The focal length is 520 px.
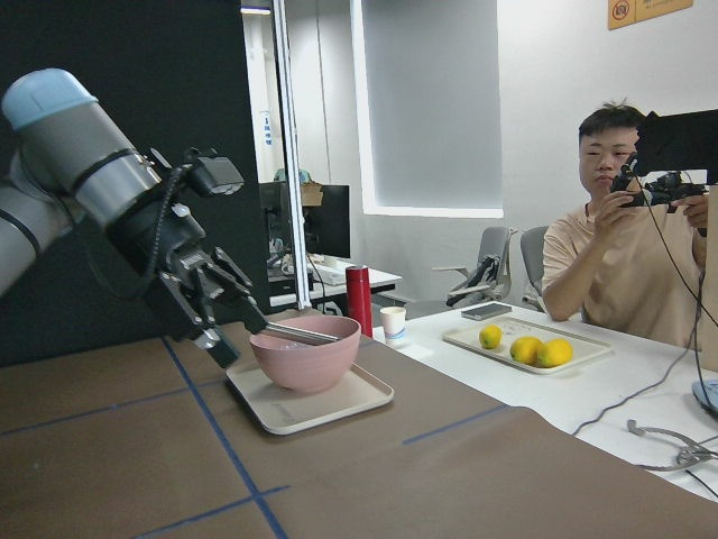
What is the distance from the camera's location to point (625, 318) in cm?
142.2

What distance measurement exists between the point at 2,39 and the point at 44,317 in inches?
24.08

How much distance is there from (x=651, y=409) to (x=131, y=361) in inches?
40.41

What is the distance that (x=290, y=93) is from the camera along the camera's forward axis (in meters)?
1.382

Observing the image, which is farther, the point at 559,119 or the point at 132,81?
the point at 559,119

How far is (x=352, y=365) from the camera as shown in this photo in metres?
0.951

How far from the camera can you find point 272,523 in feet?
1.821

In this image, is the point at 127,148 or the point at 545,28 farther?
the point at 545,28

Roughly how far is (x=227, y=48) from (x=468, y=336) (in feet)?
3.238

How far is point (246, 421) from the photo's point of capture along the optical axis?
0.790 metres

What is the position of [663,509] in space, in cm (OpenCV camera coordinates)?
(31.2, 24.8, 53.1)

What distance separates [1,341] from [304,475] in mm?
913

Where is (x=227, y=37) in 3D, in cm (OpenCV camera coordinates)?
(-34.6, -59.8, 134.7)

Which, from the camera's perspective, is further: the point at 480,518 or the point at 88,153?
the point at 480,518

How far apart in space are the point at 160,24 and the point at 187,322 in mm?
1071

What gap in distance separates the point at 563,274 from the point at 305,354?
2.985 ft

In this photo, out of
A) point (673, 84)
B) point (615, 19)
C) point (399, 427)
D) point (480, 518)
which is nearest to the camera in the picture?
point (480, 518)

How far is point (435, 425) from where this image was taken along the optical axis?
740 mm

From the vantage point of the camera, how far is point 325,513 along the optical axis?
0.565m

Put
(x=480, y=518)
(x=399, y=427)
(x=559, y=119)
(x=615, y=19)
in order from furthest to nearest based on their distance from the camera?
(x=559, y=119) > (x=615, y=19) > (x=399, y=427) > (x=480, y=518)

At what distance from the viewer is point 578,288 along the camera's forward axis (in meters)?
1.433

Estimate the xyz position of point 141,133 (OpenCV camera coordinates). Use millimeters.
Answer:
(-534, -329, 1268)

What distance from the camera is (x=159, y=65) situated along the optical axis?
1.270 metres
